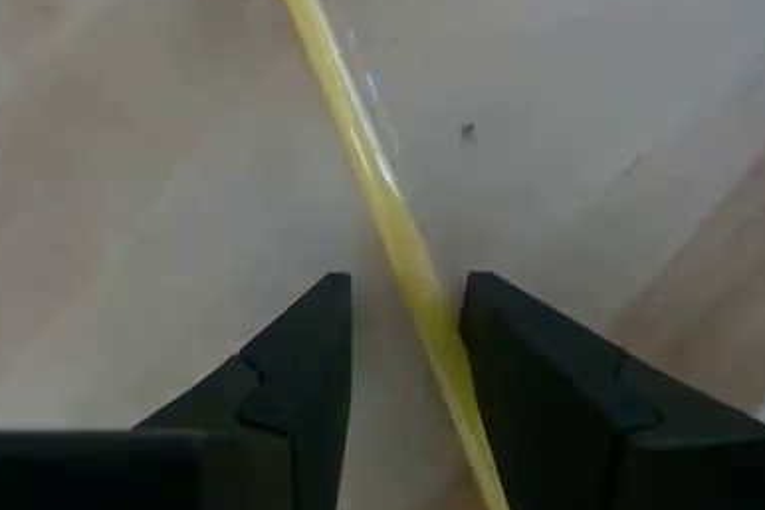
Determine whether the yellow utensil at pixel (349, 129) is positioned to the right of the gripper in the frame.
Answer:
No.
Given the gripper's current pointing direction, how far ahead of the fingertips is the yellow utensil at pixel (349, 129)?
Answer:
Around 16 mm.
